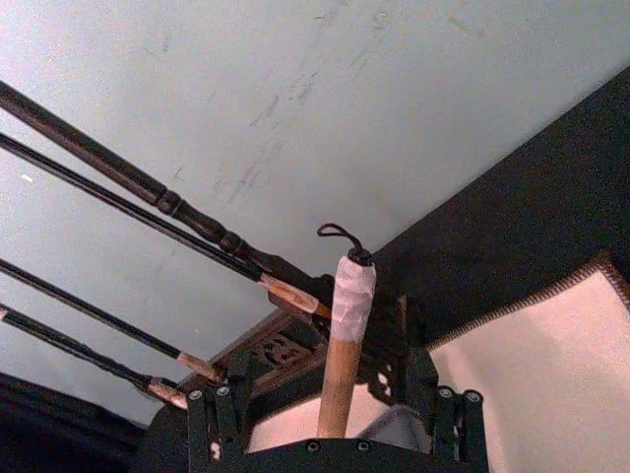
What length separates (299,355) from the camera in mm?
300

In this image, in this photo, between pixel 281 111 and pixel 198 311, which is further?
pixel 198 311

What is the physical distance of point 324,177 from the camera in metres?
0.381

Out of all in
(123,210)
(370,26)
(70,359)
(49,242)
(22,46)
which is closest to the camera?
(123,210)

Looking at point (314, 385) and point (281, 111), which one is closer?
point (281, 111)

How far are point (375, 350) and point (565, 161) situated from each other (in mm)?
184

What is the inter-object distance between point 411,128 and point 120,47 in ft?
0.837

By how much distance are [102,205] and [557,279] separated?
0.461 meters

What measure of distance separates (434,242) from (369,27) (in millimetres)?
183

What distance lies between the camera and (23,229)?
0.511 metres

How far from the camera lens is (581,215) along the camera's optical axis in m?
0.232

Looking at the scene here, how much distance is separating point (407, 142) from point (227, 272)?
0.940ft

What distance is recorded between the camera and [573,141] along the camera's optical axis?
0.883ft

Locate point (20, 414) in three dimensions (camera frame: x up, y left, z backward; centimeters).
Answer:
(-39.8, 65.6, -86.2)

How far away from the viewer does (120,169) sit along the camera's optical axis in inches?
7.97

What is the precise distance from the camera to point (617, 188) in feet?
0.726

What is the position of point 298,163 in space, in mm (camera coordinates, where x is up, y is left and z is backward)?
(71, 14, -374)

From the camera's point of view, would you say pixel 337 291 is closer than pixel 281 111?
Yes

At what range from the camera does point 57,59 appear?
339mm

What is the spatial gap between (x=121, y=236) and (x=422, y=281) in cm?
37.7

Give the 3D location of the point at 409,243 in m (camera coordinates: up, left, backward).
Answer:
(-0.007, -0.094, -0.376)

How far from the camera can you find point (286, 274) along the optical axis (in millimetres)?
234

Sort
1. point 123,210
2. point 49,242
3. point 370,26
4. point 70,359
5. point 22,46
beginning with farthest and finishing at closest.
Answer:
point 70,359, point 49,242, point 22,46, point 370,26, point 123,210
